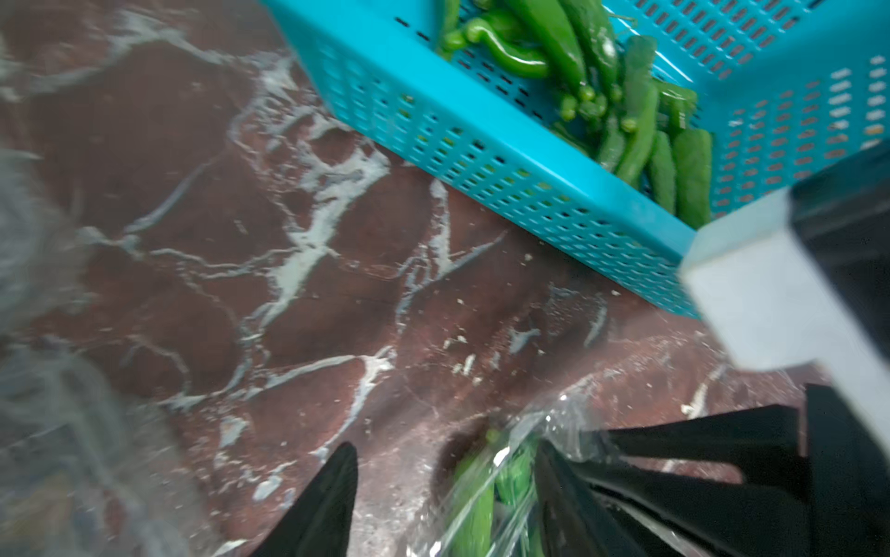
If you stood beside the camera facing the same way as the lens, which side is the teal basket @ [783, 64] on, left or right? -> right
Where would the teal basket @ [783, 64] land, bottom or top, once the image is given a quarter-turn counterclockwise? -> top
